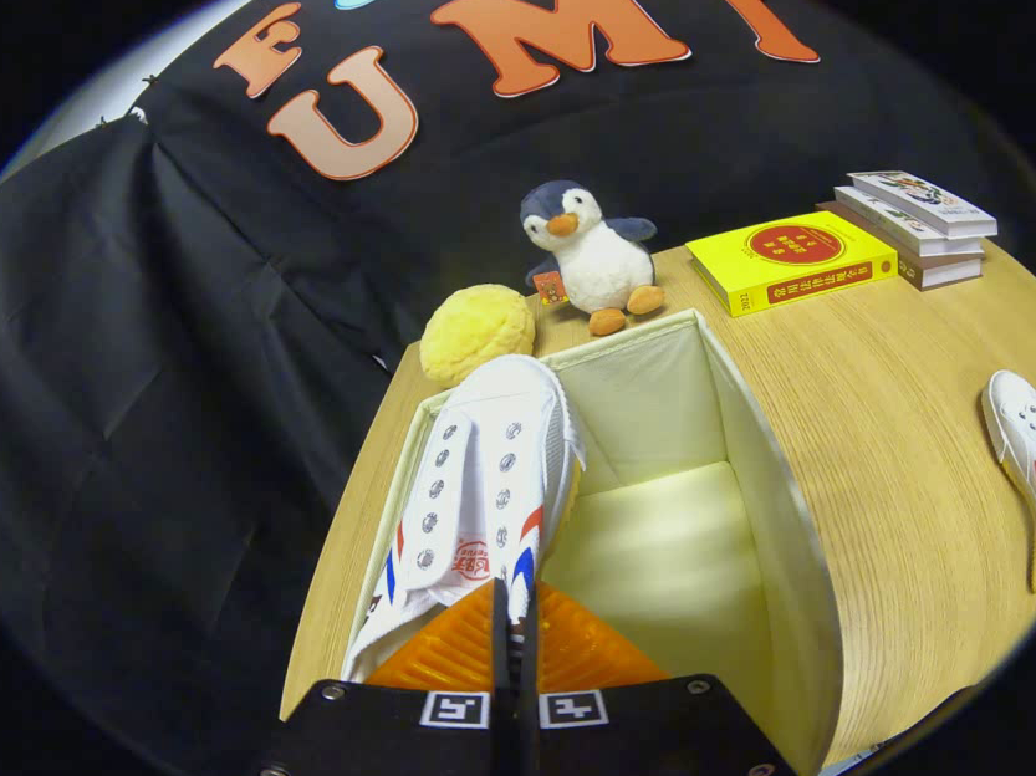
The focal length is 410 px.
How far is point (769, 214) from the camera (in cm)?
56.5
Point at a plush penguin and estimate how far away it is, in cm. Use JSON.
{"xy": [602, 263], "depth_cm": 46.6}
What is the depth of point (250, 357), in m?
0.792
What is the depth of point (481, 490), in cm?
16.2
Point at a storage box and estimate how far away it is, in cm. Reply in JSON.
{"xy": [684, 555], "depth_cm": 27.7}
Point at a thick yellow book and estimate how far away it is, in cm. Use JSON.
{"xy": [784, 260], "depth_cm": 39.6}
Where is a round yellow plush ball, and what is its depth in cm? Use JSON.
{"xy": [480, 325], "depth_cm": 48.8}
